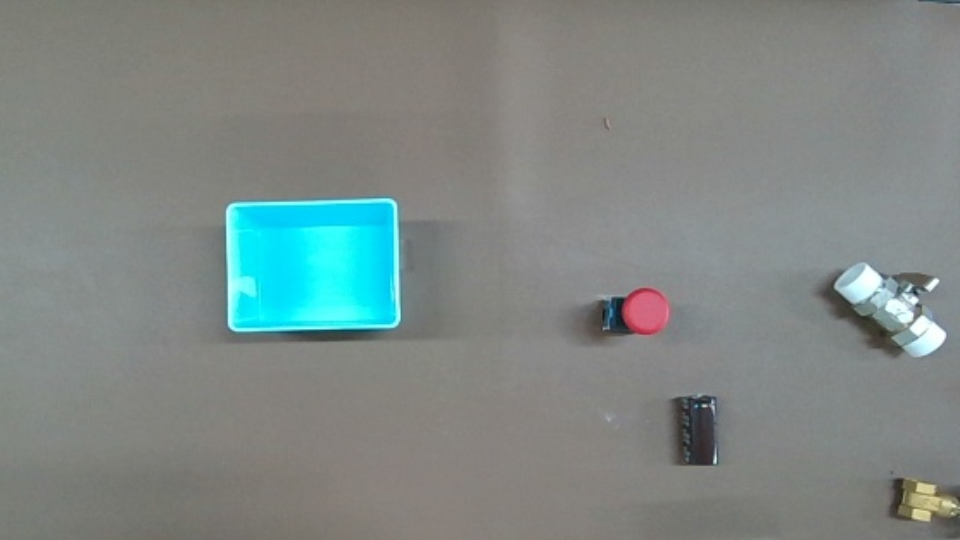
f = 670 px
Which side edge, left or right, could the red button at 646,311 reach with the shorter sideways trip?
right

Which vertical line of a 3x3 composition grid lies closer to the red button at 646,311: left or right?
right

Which way should the cyan-blue plastic tub at 313,266 slide to get farther from the centre of the photo, left or right?
left

